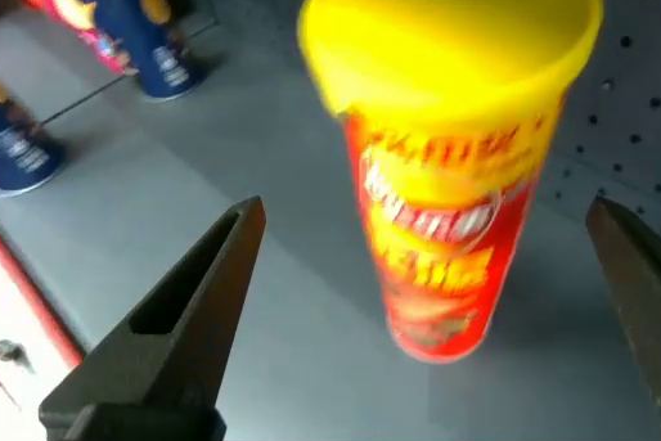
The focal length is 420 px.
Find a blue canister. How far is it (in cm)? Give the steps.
Position in the image: (130, 16)
Endpoints: (115, 53), (170, 21)
Apparent size = √((170 − 115)² + (53 − 21)²) = 64 px
True size ≈ 5.4 cm
Depth = focal length × true size ÷ apparent size = 420 × 5.4 ÷ 64 = 35.4 cm
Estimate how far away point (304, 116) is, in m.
0.39
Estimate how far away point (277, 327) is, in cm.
27.9
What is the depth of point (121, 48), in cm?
35.9
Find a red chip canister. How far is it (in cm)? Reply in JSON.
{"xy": [445, 70], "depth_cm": 9.2}
